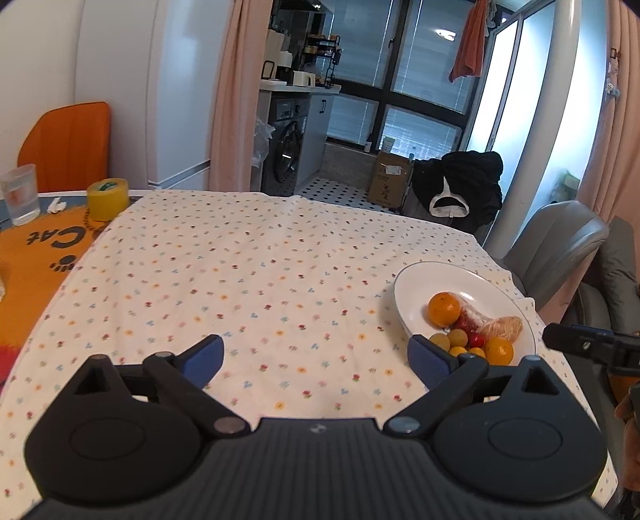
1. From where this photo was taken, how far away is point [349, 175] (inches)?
109.6
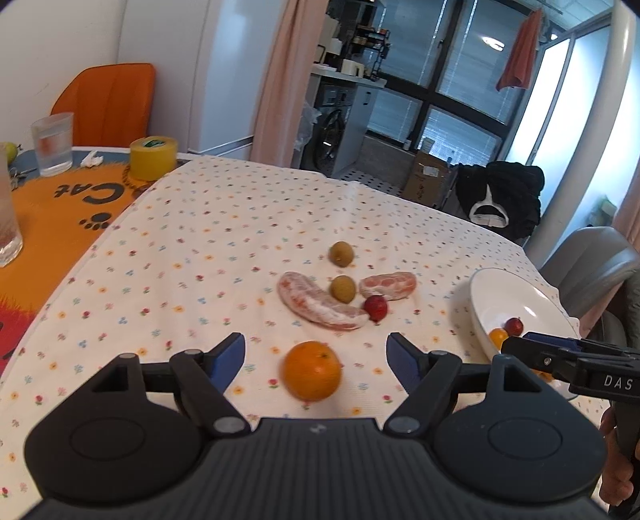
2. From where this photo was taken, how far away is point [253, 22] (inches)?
28.4
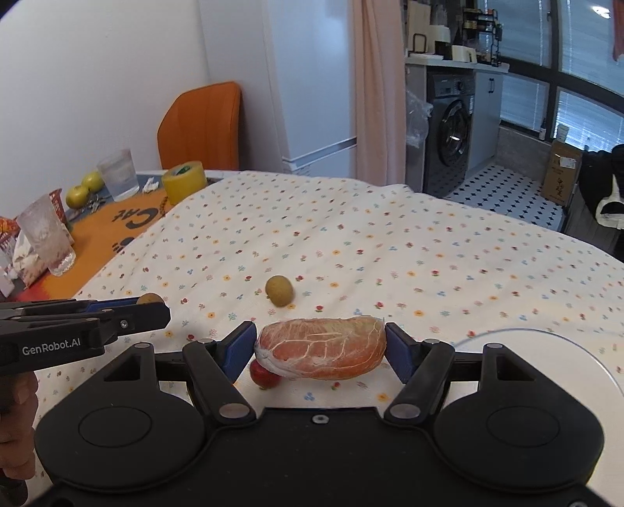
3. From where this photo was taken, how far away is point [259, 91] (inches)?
33.2
